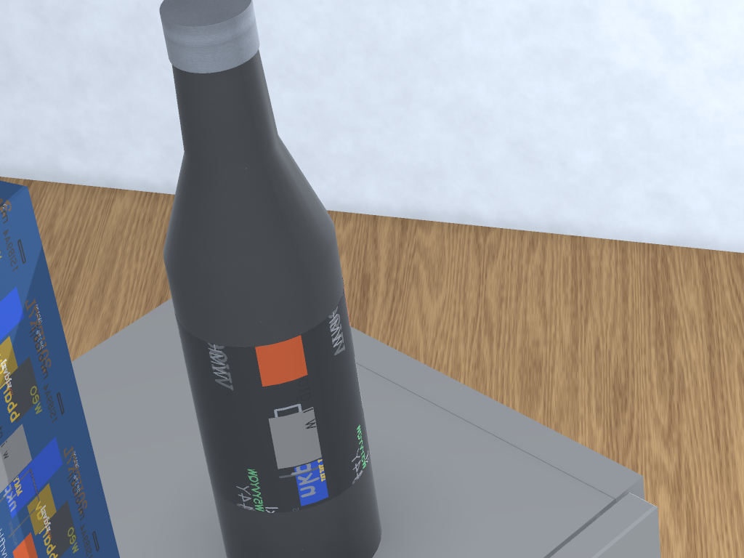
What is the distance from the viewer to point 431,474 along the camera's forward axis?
0.861 m

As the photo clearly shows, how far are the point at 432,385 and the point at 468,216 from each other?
291.8 cm

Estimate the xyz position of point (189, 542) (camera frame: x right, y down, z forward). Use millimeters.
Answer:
(-70, 101, 845)

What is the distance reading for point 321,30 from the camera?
369.2 cm

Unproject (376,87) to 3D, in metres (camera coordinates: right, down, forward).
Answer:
(0.008, -0.323, 3.722)

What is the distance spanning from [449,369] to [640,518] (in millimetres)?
2675

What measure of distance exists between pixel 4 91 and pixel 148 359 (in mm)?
3145

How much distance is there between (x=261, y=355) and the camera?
751mm

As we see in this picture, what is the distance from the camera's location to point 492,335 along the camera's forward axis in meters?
3.561

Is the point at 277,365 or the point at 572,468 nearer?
the point at 277,365

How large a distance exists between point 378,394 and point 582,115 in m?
2.746

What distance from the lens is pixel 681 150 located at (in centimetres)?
358.6

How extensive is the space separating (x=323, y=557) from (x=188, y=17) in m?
0.218

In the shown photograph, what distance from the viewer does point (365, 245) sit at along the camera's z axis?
3813 millimetres

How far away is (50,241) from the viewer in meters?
3.941

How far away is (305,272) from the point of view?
74.1cm

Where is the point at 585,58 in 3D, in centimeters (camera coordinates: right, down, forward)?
(34.3, -35.5, 354.6)

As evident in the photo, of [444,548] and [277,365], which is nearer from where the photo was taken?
[277,365]

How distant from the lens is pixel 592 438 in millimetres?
3322

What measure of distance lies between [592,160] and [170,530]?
112.41 inches
